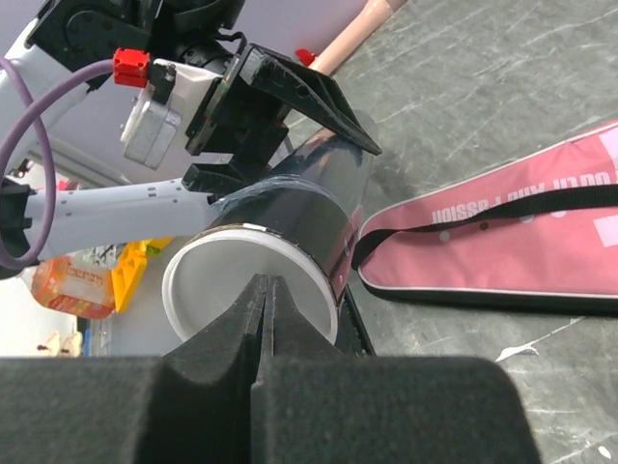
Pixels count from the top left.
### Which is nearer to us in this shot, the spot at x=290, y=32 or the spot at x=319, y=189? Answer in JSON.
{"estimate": "spot at x=319, y=189"}

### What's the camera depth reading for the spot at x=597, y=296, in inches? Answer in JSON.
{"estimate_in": 13.1}

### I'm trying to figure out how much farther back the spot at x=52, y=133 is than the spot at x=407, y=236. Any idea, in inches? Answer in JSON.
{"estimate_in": 8.4}

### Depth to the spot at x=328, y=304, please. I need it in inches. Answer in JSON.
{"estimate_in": 6.3}

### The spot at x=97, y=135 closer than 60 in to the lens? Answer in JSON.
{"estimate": true}

